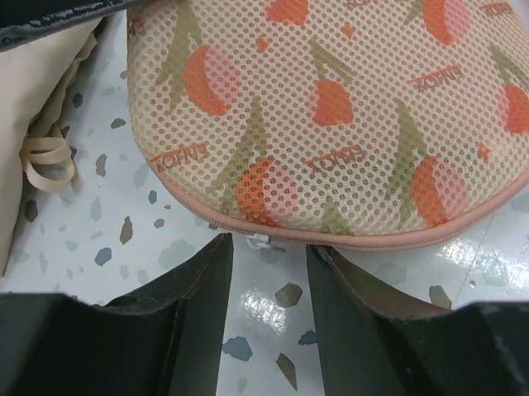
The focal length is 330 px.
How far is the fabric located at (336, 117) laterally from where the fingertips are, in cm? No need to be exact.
Approximately 3 cm right.
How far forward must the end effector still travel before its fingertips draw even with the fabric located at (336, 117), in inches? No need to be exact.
It's 1 in.
